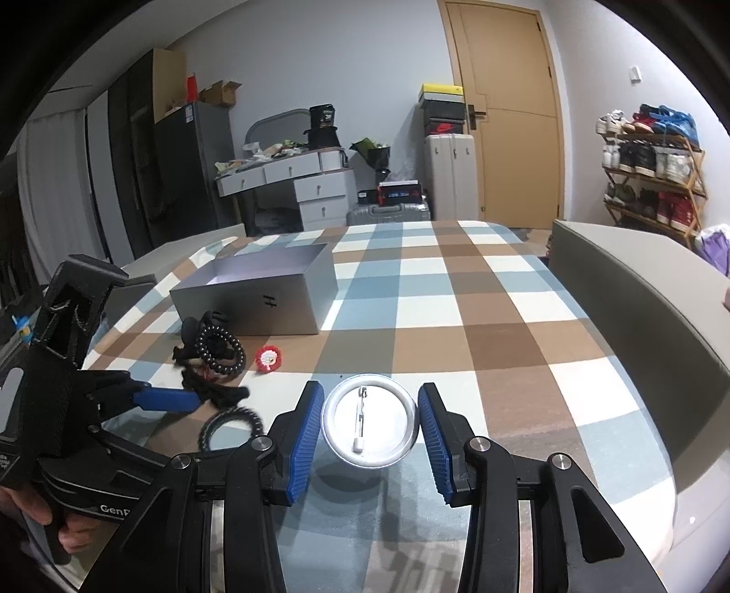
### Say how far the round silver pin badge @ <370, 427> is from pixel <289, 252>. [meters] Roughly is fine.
About 0.3 m.

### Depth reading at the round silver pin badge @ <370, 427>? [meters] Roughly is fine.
The depth is 0.1 m.

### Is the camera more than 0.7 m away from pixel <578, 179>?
yes

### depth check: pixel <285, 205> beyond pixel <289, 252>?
yes

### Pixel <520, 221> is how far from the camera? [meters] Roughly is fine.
I'd say 2.0 m.

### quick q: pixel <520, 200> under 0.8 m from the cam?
no

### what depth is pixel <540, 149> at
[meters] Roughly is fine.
Close to 1.7 m.

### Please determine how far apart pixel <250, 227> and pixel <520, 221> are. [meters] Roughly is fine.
2.2 m or so.

